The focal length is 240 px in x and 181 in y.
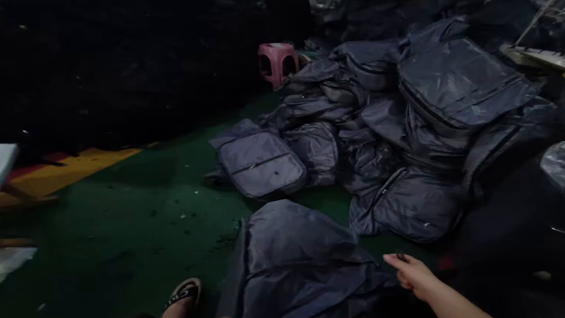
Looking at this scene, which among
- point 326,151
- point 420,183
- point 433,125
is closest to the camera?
point 433,125

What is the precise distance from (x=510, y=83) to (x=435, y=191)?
60.2 centimetres

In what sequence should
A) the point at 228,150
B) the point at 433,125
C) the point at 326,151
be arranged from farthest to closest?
the point at 228,150 → the point at 326,151 → the point at 433,125

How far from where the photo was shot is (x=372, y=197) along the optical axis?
1.129 m

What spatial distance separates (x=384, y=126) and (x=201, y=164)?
107.1 cm

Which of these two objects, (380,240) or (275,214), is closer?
(275,214)

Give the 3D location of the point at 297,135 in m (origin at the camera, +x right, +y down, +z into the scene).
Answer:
(0.099, -0.184, 1.464)

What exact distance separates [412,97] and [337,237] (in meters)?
0.770

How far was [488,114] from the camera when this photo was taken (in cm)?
73.4

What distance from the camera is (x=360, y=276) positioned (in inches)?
16.14

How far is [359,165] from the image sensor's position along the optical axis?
1151 mm

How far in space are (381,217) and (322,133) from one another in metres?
0.633

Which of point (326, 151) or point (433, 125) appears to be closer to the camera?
point (433, 125)

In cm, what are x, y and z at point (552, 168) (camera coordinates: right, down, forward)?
(69.6, 2.5, 48.2)

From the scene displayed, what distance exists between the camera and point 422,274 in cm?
36.5

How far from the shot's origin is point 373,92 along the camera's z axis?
1.191 metres

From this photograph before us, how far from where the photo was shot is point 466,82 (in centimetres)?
80.6

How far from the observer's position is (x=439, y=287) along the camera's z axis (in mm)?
325

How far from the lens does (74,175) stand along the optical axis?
149.6 centimetres

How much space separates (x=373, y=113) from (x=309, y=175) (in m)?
0.506

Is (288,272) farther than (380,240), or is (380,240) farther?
(380,240)

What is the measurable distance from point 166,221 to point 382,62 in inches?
53.95

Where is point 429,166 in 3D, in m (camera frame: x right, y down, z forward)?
(0.688, 0.040, 1.003)
